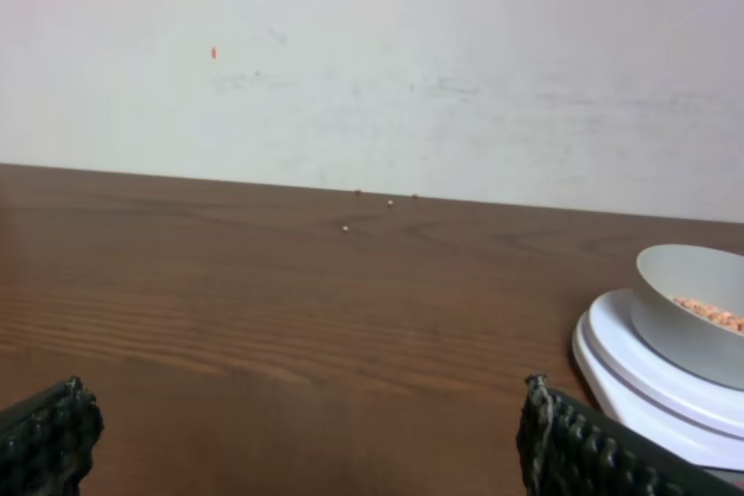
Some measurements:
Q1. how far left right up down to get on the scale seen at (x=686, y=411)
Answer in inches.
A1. 8.9 inches right, then 5.2 inches down.

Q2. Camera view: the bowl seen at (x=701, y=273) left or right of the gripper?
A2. Right.

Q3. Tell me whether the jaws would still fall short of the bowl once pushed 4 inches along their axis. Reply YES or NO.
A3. YES.

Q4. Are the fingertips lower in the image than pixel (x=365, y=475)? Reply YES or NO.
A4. NO.

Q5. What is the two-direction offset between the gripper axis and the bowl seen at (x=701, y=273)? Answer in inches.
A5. 11.7 inches right, then 3.7 inches down.

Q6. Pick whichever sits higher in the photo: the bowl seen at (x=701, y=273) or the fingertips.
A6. The bowl seen at (x=701, y=273).

